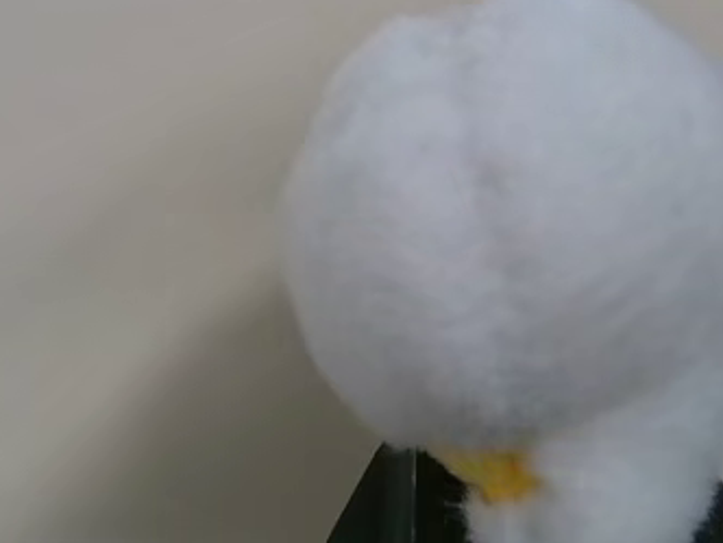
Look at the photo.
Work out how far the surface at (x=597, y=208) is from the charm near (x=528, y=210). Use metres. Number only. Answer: 0.005
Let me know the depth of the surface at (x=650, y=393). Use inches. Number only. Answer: 2.4
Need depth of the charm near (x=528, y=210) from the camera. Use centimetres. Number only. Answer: 5.9
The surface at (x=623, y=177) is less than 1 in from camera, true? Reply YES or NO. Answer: NO.
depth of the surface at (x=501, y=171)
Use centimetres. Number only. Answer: 5.9
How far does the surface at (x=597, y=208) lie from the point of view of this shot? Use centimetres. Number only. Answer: 5.9
